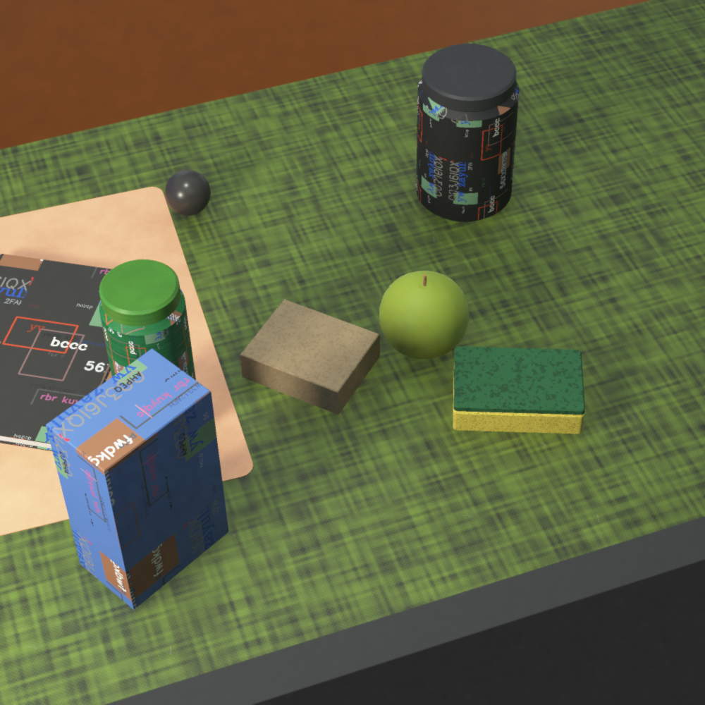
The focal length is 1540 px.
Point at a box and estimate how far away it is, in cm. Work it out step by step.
Position in the image: (310, 356)
Edge pixels: (256, 334), (365, 377)
Size in pixels = √((365 − 256)² + (377 − 334)²) = 117 px
Real size ≈ 9.2 cm
Distance = focal length × real size / size in pixels = 1540 × 9.2 / 117 = 121.1 cm
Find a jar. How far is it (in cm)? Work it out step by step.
Position in the image: (466, 132)
Edge pixels: (466, 221), (469, 44)
Size in pixels = √((469 − 466)² + (221 − 44)²) = 177 px
Real size ≈ 15.1 cm
Distance = focal length × real size / size in pixels = 1540 × 15.1 / 177 = 131.4 cm
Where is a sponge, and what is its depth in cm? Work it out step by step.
Position in the image: (518, 390)
Edge pixels: (453, 388), (583, 391)
Size in pixels = √((583 − 453)² + (391 − 388)²) = 130 px
Real size ≈ 9.8 cm
Distance = focal length × real size / size in pixels = 1540 × 9.8 / 130 = 116.1 cm
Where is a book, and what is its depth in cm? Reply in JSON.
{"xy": [47, 344], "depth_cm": 122.9}
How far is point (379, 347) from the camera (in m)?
1.219
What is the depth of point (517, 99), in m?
1.269
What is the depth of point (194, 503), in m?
1.053
